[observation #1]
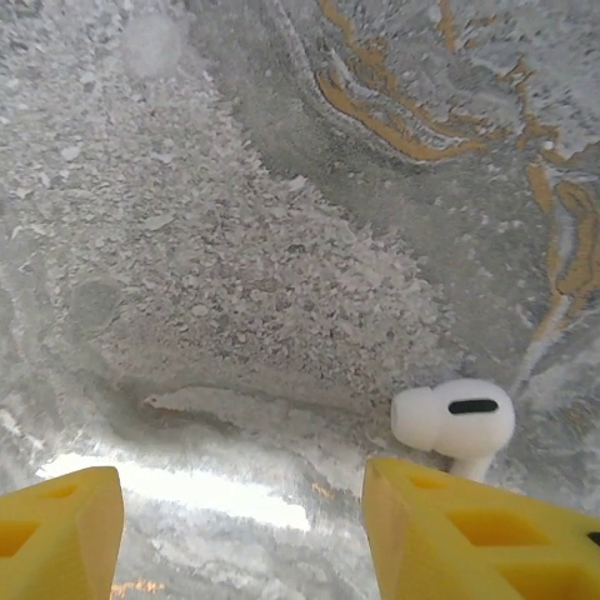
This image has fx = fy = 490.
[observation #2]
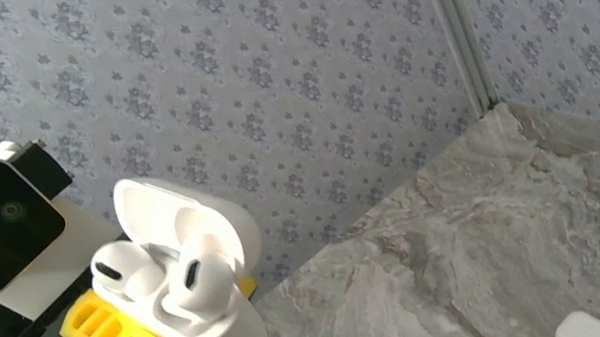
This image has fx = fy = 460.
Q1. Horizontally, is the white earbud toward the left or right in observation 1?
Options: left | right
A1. right

